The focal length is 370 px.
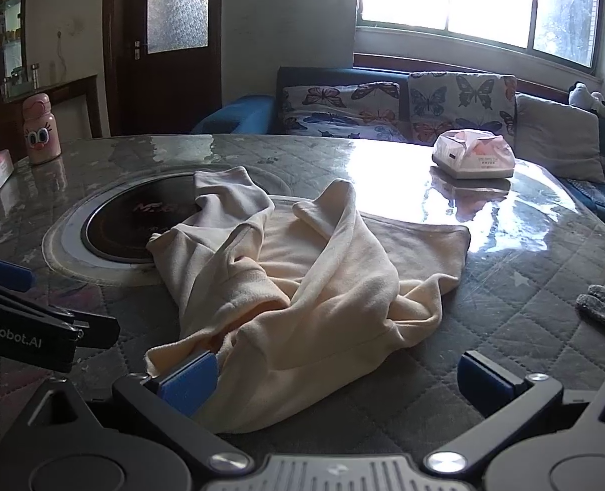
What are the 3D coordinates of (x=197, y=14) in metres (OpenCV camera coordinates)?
(-0.763, -1.605, 2.150)

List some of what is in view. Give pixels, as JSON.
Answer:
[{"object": "cream garment", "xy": [306, 278]}]

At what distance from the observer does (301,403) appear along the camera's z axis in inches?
7.72

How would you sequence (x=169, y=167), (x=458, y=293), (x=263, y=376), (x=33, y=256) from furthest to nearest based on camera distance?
(x=169, y=167) > (x=33, y=256) > (x=458, y=293) > (x=263, y=376)

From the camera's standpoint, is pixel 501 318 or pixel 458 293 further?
pixel 458 293

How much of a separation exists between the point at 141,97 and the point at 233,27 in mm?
886

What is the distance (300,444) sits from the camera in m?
0.180

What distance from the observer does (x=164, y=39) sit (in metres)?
2.251

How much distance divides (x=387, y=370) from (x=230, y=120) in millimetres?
1375

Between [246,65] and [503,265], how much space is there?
207.1cm

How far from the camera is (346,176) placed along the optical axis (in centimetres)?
52.1

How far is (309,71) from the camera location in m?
1.888

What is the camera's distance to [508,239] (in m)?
0.370

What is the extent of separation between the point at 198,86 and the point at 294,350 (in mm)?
2431

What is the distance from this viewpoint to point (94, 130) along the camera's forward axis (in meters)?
2.259

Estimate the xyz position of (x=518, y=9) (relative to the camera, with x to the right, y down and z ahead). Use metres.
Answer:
(1.627, -1.904, 2.110)

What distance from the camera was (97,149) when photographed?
0.702 metres

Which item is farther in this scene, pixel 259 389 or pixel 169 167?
pixel 169 167
